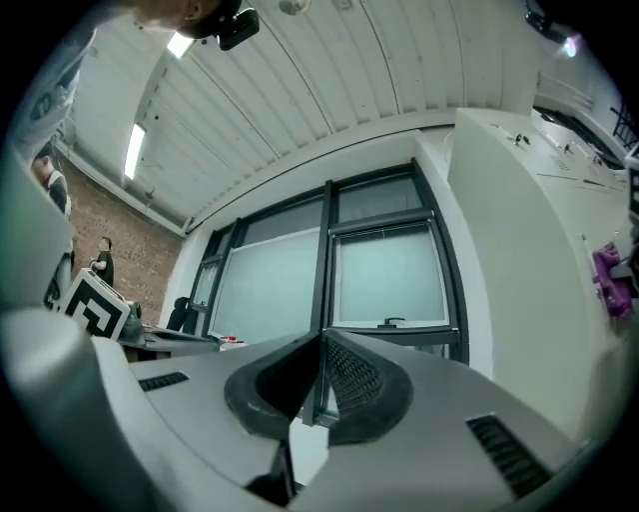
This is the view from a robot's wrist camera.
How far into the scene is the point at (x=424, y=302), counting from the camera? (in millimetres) The camera is 836mm from the point at (x=424, y=302).
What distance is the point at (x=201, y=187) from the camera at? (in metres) The camera is 1.998m from the point at (x=201, y=187).
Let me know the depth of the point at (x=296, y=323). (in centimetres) It's about 115.6cm away.
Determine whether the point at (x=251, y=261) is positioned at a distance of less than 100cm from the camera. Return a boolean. False
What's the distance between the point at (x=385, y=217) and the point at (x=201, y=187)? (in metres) The distance is about 2.832m.
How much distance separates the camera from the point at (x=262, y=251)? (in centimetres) Looks like 174.2cm.
